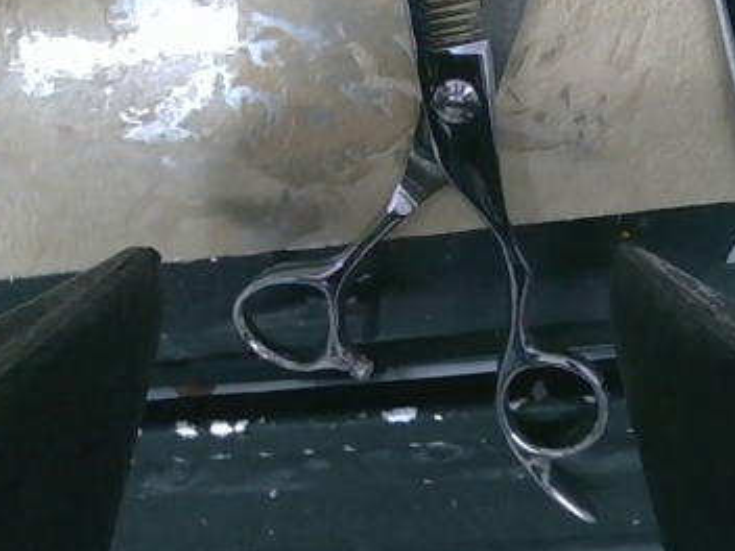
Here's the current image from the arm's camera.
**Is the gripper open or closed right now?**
The gripper is open, with its two dark jaws set wide apart.

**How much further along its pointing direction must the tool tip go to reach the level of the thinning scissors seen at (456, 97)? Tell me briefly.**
That'd be 2.1 centimeters.

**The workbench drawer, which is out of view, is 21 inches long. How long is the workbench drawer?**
The workbench drawer is 21 inches long.

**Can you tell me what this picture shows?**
A pair of metal scissors with a toothed blade lies across a glossy tan surface and a dark, white-flecked area, between two dark gripper jaws.

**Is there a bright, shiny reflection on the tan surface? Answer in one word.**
Yes

